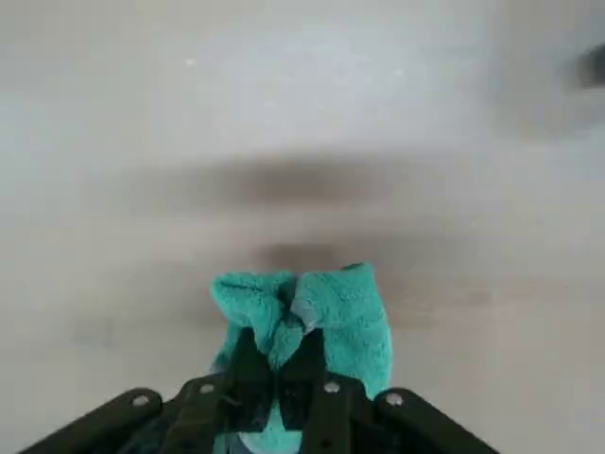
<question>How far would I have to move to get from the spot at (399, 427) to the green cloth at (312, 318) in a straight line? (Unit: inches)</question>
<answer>About 2.1 inches apart.</answer>
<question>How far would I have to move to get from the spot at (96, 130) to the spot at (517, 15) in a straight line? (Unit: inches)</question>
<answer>About 10.0 inches apart.</answer>
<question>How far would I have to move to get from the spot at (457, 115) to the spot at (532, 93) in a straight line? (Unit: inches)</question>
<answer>About 1.7 inches apart.</answer>
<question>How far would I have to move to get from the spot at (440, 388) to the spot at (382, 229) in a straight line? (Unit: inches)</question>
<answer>About 5.0 inches apart.</answer>
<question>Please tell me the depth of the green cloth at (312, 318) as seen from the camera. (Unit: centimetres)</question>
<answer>It's roughly 13.7 centimetres from the lens.</answer>
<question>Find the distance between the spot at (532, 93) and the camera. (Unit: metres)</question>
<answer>0.210 metres or so.</answer>
